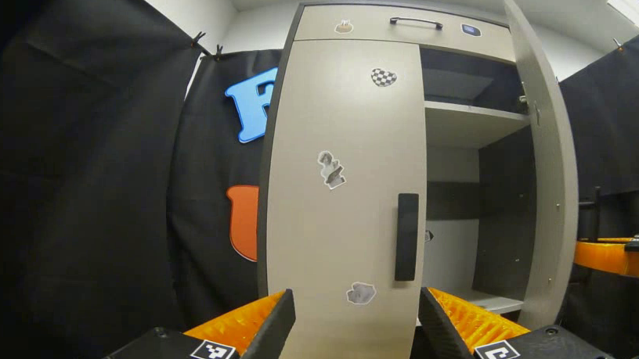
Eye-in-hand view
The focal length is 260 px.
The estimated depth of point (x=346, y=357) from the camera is 30.7 cm.
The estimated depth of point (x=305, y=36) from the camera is 39.3 cm.
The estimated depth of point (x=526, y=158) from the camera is 35.1 cm.
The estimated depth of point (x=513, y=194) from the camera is 40.2 cm.
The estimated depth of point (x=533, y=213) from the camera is 32.5 cm.
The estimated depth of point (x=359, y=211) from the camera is 33.4 cm.
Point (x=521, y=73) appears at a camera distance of 31.0 cm.
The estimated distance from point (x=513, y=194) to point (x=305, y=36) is 54.7 cm.
